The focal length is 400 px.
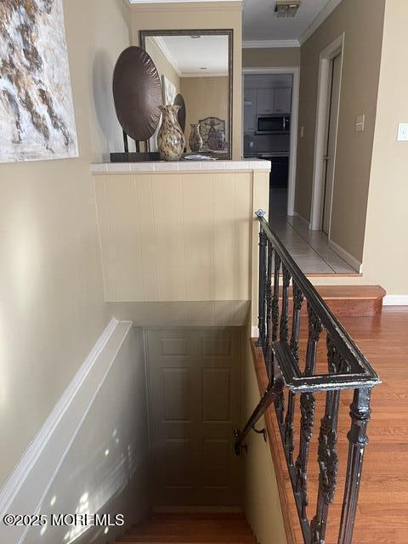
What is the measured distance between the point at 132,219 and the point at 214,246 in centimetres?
53

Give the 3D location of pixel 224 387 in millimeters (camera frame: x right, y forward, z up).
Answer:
(186, 3596, -1031)

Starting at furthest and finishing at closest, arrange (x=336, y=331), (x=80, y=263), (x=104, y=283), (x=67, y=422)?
(x=104, y=283) > (x=80, y=263) > (x=67, y=422) > (x=336, y=331)

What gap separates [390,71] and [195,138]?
1.62m

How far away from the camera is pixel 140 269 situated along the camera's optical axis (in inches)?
99.3

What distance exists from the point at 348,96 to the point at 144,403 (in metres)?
3.20

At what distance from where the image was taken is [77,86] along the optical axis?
2035mm

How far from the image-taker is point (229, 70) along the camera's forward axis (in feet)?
11.6

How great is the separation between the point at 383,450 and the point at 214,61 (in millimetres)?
3245

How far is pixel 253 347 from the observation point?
2.59 metres

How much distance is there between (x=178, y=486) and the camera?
400 centimetres

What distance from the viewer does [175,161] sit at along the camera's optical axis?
2.44 meters

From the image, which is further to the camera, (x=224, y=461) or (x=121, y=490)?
(x=224, y=461)

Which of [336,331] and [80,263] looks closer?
[336,331]

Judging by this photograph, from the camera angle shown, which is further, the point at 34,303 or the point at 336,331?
the point at 34,303

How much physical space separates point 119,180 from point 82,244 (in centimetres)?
47

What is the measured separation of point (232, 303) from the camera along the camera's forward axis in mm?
2613

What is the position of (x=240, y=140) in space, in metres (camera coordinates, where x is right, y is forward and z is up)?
(0.34, 3.73, 1.22)

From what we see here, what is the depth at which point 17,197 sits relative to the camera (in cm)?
144

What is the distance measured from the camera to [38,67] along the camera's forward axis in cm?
155

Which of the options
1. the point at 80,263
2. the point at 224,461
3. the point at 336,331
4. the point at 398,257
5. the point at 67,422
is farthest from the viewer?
the point at 224,461

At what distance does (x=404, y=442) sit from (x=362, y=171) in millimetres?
2098

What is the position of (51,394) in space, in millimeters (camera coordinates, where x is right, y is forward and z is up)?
(-665, 1751, -535)
